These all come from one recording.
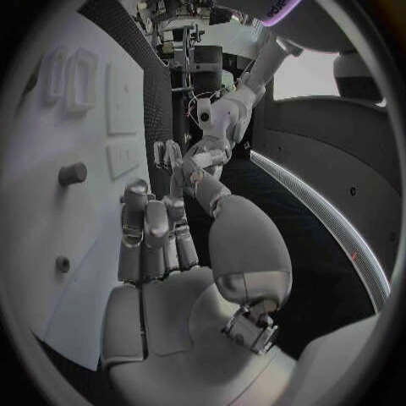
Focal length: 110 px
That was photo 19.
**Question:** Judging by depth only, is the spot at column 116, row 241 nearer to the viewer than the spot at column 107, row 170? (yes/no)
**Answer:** no

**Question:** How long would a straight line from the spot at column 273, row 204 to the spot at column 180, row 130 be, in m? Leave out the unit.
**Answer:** 1.5

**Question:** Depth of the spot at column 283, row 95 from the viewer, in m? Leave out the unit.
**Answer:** 1.2

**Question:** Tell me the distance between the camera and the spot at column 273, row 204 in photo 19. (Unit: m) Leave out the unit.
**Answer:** 1.4

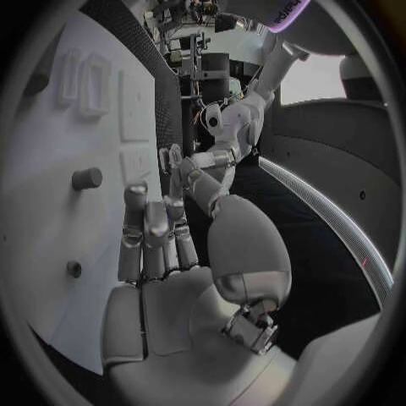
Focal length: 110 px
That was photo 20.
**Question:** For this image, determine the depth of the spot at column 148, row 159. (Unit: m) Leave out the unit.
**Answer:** 0.3

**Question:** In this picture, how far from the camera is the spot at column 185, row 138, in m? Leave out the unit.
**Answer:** 1.5

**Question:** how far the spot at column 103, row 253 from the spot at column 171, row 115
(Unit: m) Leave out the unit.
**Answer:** 0.5

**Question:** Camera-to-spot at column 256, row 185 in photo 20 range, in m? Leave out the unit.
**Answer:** 2.0

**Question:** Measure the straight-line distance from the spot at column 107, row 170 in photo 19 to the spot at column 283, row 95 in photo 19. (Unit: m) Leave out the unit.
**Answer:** 2.3

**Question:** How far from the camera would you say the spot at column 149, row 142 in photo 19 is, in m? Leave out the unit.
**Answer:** 0.3

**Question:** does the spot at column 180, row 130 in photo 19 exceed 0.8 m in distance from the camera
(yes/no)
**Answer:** yes

